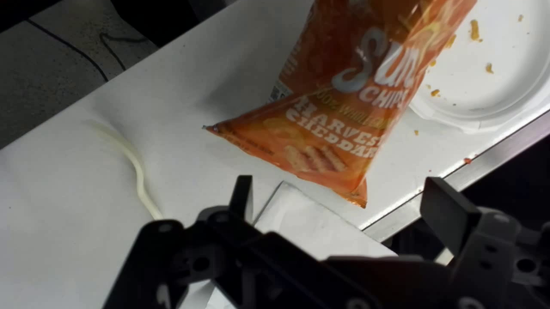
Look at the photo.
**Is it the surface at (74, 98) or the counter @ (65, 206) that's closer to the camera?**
the counter @ (65, 206)

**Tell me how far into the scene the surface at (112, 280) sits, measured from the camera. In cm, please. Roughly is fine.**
25 cm

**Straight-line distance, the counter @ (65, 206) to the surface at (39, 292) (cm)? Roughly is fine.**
7 cm

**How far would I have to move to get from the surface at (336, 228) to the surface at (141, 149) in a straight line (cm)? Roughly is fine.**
16 cm

